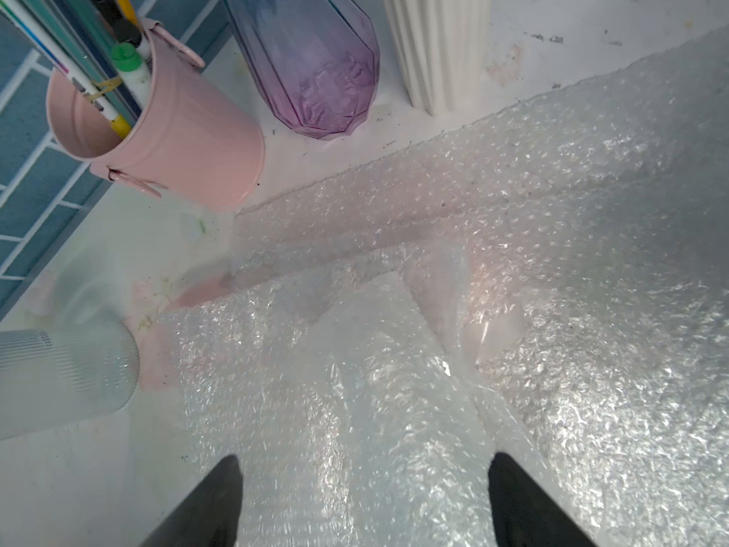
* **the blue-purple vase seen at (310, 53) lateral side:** Left.
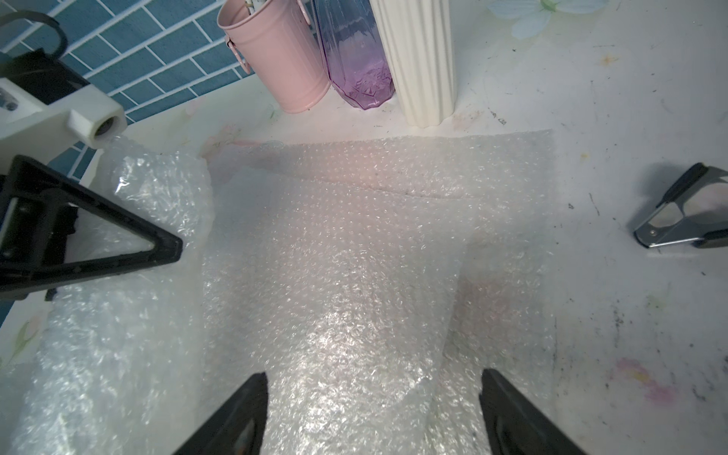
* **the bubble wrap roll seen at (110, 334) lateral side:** Left.
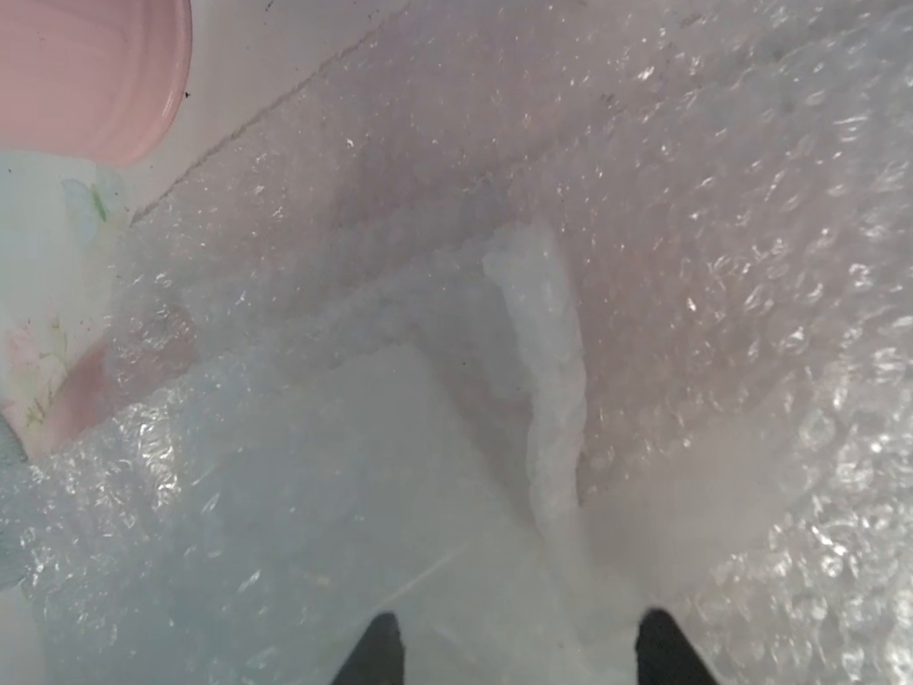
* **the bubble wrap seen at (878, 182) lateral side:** Right.
